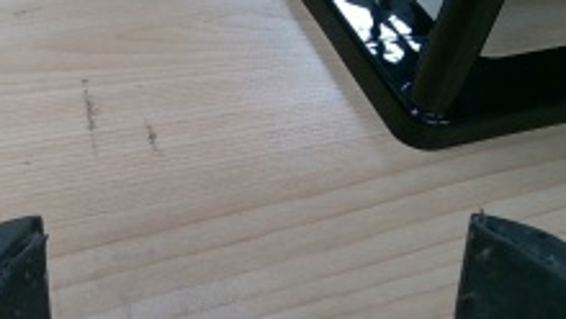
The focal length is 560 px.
Pixel (142, 93) is how far from the camera? [millimetres] Digits only.
218
What depth does the camera see pixel (500, 204) at? [millimetres] Digits only.
202
What depth would a depth sensor at the camera report for pixel (382, 34)? [millimetres] Digits only.
239
Is the gap between the camera and pixel (307, 307) smaller than 66 millimetres?
no
Does the gap between the lens and pixel (515, 212) exceed 400 millimetres?
no
Please tell me the depth of pixel (155, 75) as seen from the camera. [millimetres] Digits only.
226
Quick one: depth of pixel (551, 219)? [millimetres] Digits only.
200
